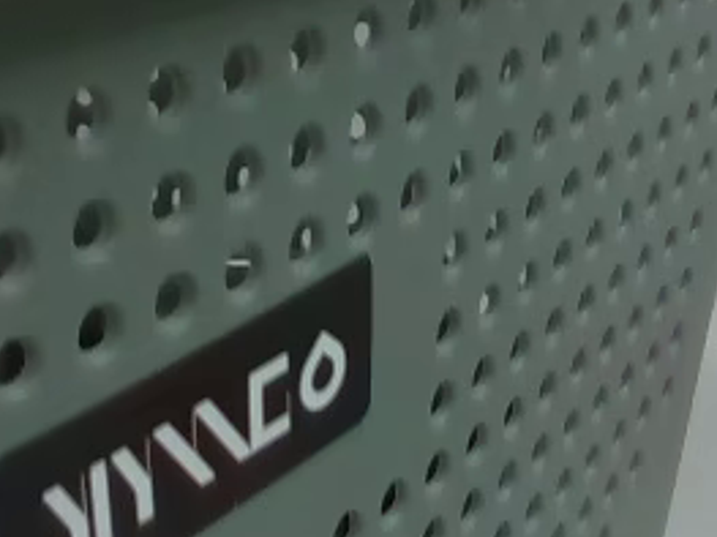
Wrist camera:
the surface at (530, 200) depth from viewpoint: 22.4 centimeters.
camera depth of the surface at (636, 208): 25.2 centimeters.
the surface at (636, 208) distance from the surface at (603, 388): 3.0 centimeters.
farther of the surface at (34, 298) and the surface at (243, 303): The surface at (243, 303).
distance from camera to the surface at (249, 273): 17.1 centimeters.
the surface at (50, 252) distance from lens: 14.7 centimeters.
the surface at (603, 388) distance from viewpoint: 26.3 centimeters.
direct distance the surface at (249, 273)–the surface at (34, 298): 3.0 centimeters.
